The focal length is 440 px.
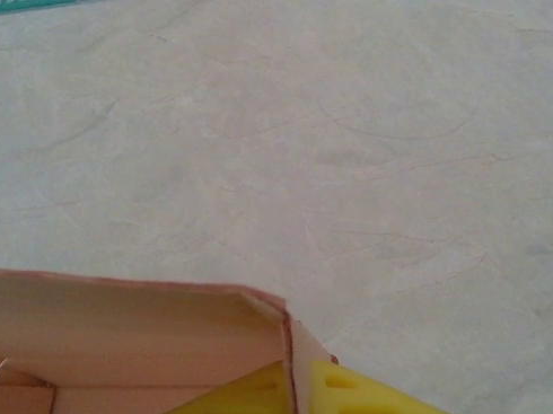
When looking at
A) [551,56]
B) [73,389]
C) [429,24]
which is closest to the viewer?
[73,389]

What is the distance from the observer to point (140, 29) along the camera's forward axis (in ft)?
1.171

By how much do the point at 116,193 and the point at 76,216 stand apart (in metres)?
0.028

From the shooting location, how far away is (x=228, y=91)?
311mm

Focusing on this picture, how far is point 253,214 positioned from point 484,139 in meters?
0.147

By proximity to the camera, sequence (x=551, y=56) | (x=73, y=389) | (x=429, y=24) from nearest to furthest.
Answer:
(x=73, y=389) < (x=551, y=56) < (x=429, y=24)

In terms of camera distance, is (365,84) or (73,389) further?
(365,84)

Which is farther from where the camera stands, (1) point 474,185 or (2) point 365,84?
(2) point 365,84

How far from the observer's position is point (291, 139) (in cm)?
28.4

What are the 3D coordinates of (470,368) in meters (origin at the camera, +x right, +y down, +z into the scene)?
(0.092, 0.077, 0.205)

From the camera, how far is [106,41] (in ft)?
1.170

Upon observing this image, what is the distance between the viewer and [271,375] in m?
0.082

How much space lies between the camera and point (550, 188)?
242 millimetres

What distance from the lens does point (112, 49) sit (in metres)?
0.351

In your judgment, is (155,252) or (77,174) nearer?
(155,252)

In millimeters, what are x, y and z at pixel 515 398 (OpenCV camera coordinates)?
(110, 88, 196)

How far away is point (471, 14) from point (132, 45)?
25.4 cm

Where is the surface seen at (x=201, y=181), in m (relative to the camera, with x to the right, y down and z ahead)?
(-0.047, -0.016, 0.279)

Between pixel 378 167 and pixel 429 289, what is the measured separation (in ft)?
0.260

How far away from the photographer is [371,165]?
0.874ft

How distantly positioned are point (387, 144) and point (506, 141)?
0.230 ft

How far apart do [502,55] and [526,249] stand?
0.141 metres

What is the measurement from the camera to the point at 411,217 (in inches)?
9.70
